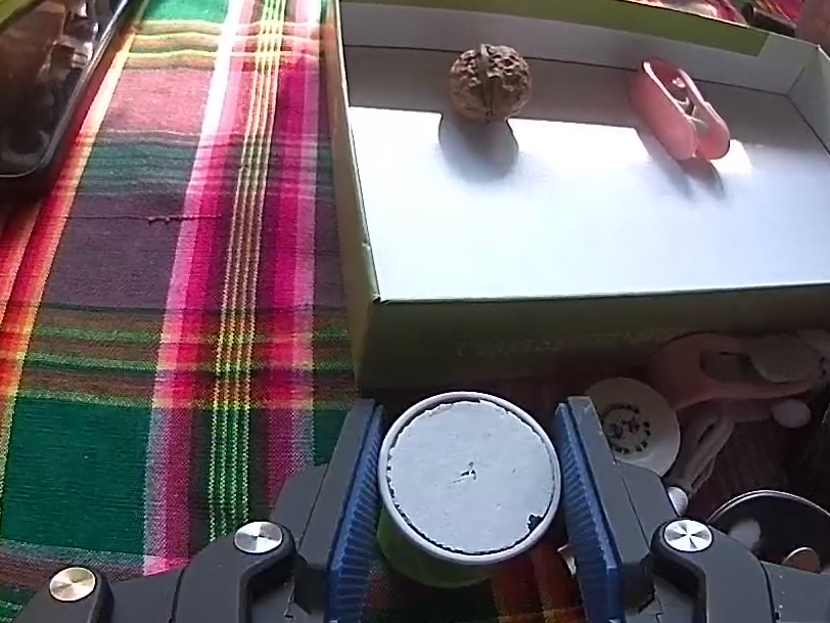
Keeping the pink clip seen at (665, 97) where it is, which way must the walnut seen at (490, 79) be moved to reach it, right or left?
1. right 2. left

1

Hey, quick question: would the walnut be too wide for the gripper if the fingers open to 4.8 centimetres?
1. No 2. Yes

1

